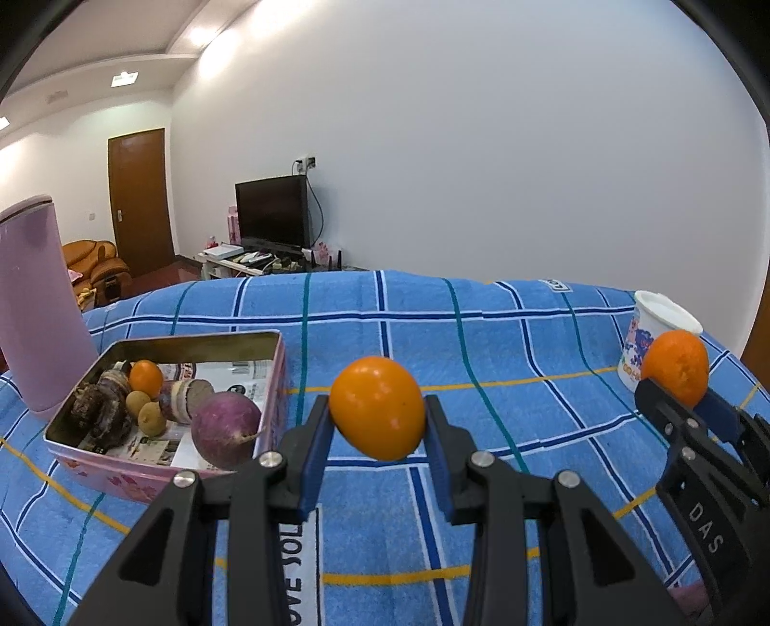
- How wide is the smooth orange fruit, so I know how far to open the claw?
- 0.034m
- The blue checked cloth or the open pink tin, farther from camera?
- The blue checked cloth
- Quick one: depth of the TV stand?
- 1.765m
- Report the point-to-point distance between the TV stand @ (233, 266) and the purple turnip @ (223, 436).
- 1.896m
